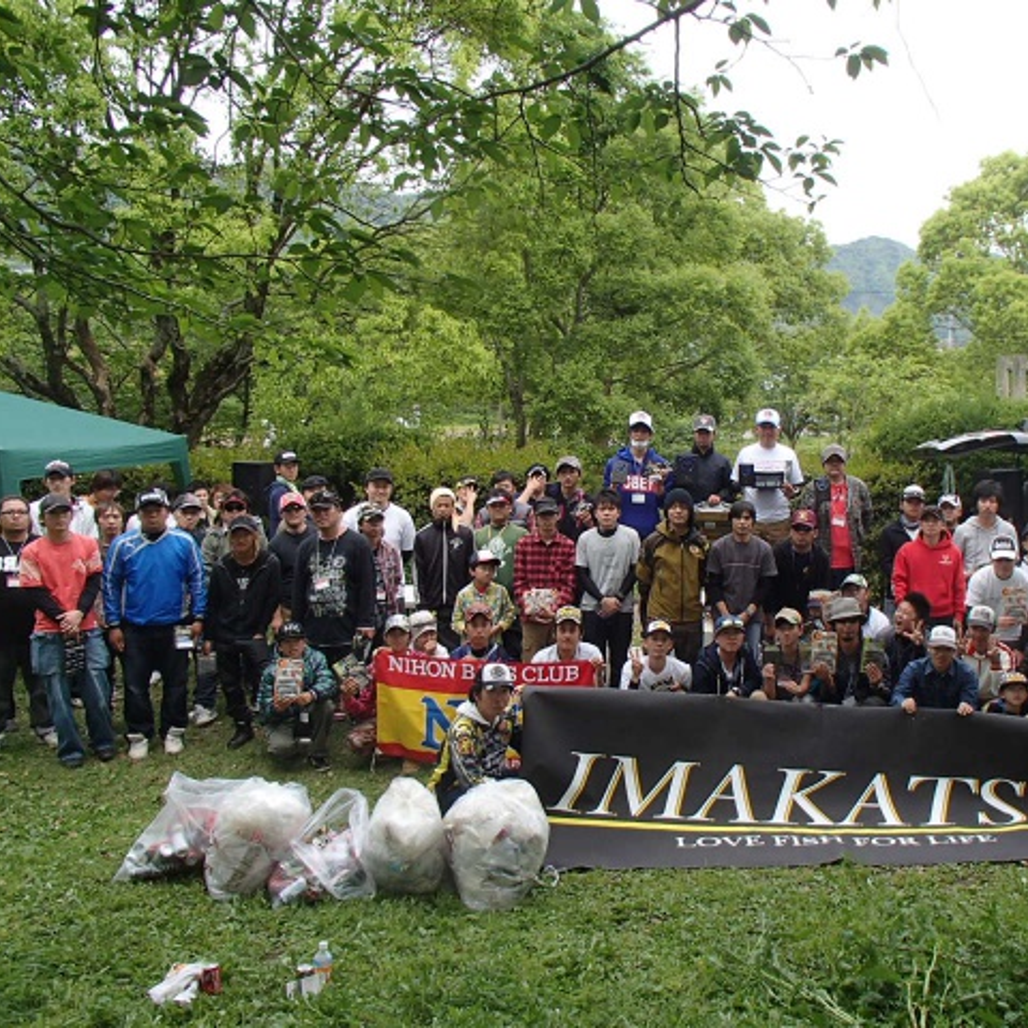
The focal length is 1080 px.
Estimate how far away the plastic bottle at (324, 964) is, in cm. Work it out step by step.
Opposite edges: (318, 942), (330, 979)
Physical size ≈ 16.0 cm
Size in the image = √((330 − 318)² + (979 − 942)²) = 39 px
Depth = focal length × physical size / size in the image = 1080 × 16.0 / 39 = 443.1 cm
